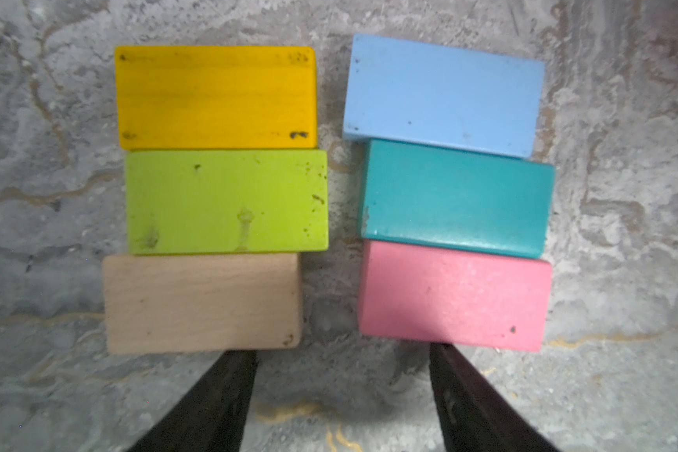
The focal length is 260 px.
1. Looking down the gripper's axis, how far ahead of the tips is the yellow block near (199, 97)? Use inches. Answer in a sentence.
Ignoring sideways offset, the yellow block near (199, 97) is ahead of the fingertips along the gripper's axis by 0.8 in.
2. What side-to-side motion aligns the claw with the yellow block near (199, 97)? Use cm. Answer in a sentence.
The lateral shift required before the jaws line up with the yellow block near (199, 97) is 4.3 cm to the left.
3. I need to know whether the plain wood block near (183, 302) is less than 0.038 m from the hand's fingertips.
nope
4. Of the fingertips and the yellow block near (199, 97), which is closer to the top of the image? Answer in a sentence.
The yellow block near (199, 97) is closer to the top edge than the fingertips.
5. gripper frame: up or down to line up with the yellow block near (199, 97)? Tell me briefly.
You'd move up.
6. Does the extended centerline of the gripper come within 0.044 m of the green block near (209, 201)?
nope
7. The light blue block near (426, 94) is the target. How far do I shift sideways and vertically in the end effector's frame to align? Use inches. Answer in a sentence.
The gripper should go 1.0 in to the right and 3.1 in up.
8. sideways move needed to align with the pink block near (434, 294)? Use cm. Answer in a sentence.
Lining my fingers up with the pink block near (434, 294) takes a sideways move of 2.9 cm to the right.
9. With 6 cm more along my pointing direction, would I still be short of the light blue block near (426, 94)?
nope
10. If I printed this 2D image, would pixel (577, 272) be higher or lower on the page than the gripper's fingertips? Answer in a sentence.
Pixel (577, 272) is higher in the 2D image.
